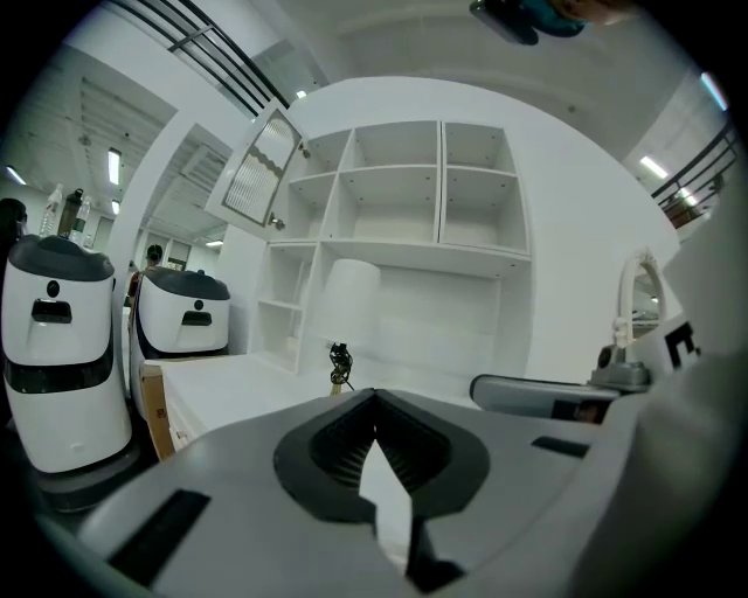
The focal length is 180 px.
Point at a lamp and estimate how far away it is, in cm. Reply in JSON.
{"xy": [346, 320], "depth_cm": 34.0}
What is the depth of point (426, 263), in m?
0.645
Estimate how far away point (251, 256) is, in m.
1.146
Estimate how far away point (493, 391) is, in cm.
10.2
